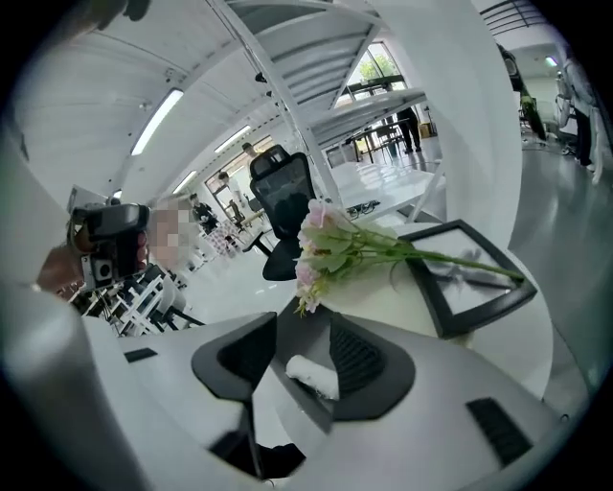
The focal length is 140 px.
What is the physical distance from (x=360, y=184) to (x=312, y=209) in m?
0.908

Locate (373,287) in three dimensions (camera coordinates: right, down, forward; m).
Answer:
(0.089, 0.060, 0.182)

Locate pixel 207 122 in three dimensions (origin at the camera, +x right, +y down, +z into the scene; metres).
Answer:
(-2.280, -2.751, 2.311)

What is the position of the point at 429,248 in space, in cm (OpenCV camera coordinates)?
(16.3, 0.8, 15.9)

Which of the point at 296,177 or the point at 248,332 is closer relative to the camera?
the point at 248,332

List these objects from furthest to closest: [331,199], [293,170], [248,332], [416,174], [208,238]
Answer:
1. [208,238]
2. [293,170]
3. [416,174]
4. [331,199]
5. [248,332]

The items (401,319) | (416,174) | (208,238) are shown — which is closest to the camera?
(401,319)

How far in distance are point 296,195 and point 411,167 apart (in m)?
2.196

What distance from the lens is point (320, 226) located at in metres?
0.210

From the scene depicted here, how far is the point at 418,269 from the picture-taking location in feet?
0.503

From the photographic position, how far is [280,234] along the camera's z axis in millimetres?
1280

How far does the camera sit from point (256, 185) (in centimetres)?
113.4

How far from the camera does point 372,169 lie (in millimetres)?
1176

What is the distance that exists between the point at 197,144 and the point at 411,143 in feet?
17.729

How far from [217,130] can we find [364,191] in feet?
14.098

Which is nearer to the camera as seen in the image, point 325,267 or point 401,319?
point 401,319

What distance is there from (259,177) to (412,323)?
1.274 m

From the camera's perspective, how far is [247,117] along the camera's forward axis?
297.2cm

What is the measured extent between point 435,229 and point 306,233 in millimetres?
200

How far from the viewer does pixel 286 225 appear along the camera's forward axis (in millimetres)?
1233

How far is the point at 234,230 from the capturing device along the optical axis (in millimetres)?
3393

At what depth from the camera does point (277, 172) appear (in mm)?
1067

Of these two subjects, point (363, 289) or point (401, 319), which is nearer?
point (401, 319)
